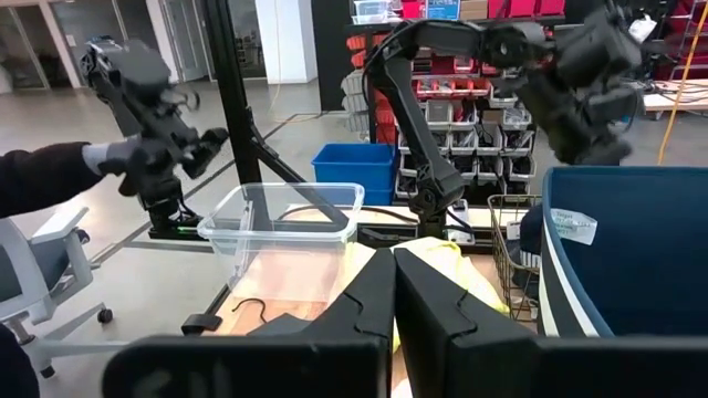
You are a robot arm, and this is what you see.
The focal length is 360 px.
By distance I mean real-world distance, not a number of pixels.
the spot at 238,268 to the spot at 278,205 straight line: 0.164 m
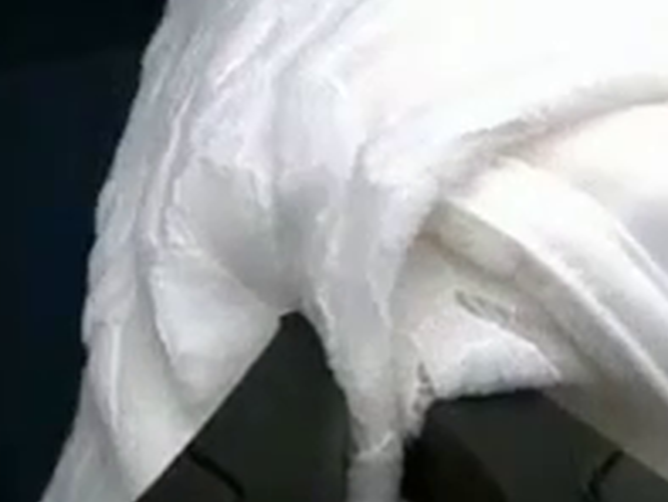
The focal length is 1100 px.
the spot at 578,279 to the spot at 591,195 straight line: 0.008 m
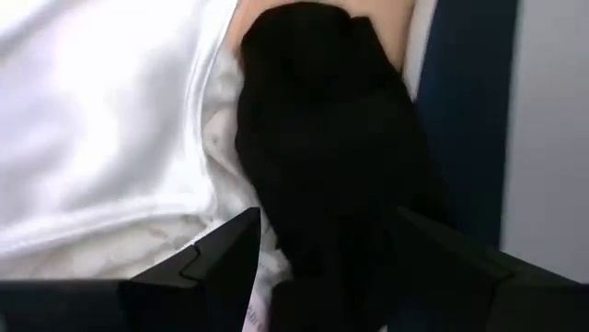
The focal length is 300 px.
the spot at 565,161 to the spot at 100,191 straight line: 0.162 m
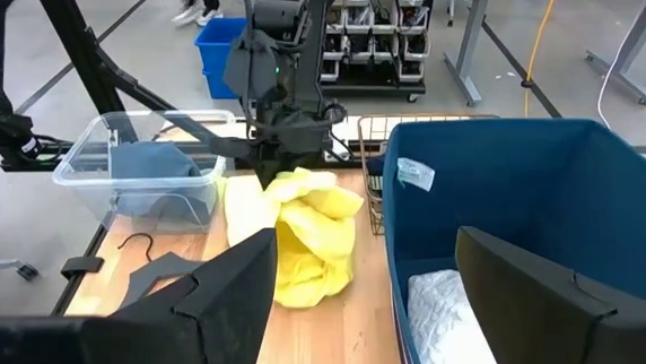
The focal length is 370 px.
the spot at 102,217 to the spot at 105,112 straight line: 0.193 m
